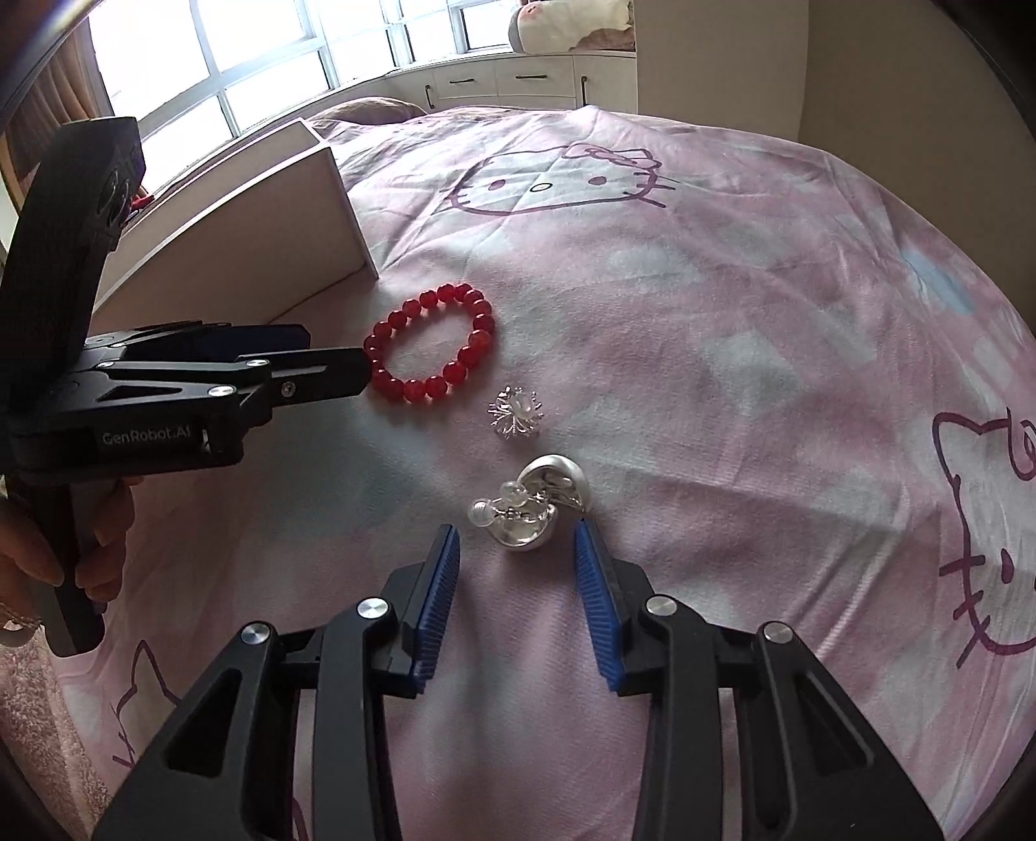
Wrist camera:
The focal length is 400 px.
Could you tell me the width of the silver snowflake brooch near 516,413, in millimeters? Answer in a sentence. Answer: The width of the silver snowflake brooch near 516,413 is 20 mm.
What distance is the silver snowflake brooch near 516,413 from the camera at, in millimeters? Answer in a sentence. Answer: The camera sees the silver snowflake brooch near 516,413 at a depth of 148 mm.
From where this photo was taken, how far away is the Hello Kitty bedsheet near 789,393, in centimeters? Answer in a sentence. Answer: Along the camera's viewing axis, the Hello Kitty bedsheet near 789,393 is 12.4 cm out.
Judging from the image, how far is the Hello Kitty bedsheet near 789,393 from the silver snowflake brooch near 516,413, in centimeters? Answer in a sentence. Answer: The real-world distance between the Hello Kitty bedsheet near 789,393 and the silver snowflake brooch near 516,413 is approximately 10.5 cm.
